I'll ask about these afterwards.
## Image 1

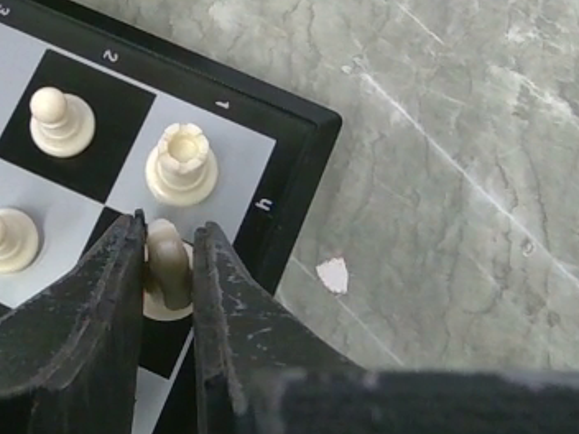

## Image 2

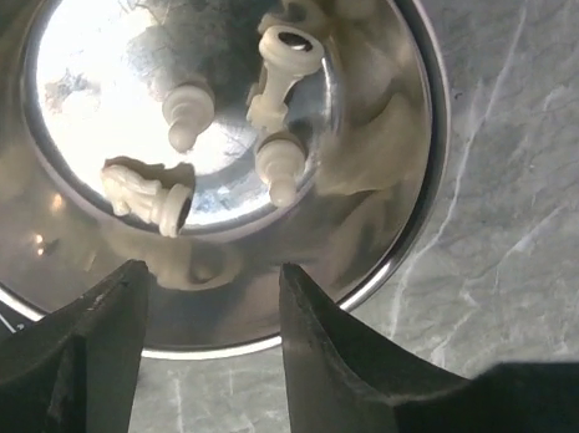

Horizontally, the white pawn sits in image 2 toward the left.
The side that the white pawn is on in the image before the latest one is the left.
